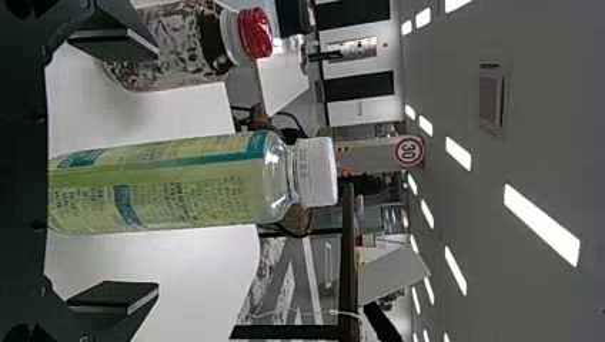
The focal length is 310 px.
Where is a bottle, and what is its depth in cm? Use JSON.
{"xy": [223, 180], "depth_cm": 16.1}
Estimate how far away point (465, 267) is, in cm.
474.5
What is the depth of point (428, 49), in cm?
540.6
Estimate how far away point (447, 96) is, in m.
4.815
